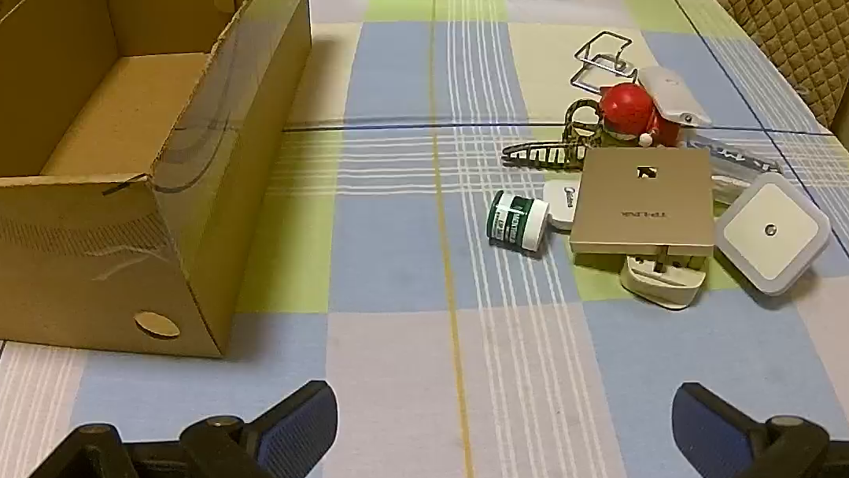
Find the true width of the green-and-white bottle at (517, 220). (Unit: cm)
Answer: about 3.6 centimetres
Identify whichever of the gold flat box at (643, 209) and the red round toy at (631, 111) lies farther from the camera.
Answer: the red round toy
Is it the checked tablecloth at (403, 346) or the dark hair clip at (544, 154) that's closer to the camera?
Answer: the checked tablecloth
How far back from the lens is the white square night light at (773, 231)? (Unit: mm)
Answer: about 351 millimetres
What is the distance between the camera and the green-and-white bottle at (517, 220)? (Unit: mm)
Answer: about 354 millimetres
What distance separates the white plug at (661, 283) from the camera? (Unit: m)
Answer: about 0.341 metres
